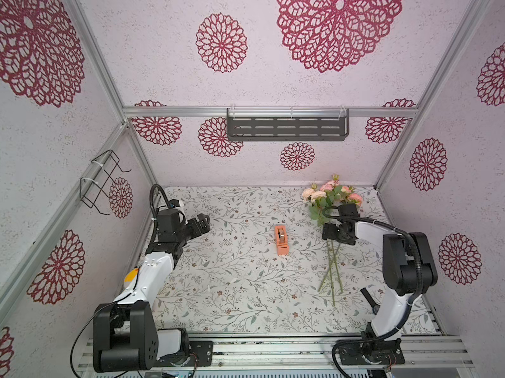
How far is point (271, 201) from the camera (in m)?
1.184
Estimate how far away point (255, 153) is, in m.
1.133
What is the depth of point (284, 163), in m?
1.184
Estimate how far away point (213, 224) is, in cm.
108.4
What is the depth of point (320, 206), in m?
1.107
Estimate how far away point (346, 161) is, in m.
1.163
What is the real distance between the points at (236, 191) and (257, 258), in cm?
40.6
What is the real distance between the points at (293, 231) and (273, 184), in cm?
32.2
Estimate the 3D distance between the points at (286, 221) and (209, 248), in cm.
37.0
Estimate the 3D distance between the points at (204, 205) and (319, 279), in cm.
63.6
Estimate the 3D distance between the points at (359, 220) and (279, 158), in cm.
55.5
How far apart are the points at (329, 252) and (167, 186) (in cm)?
88.8
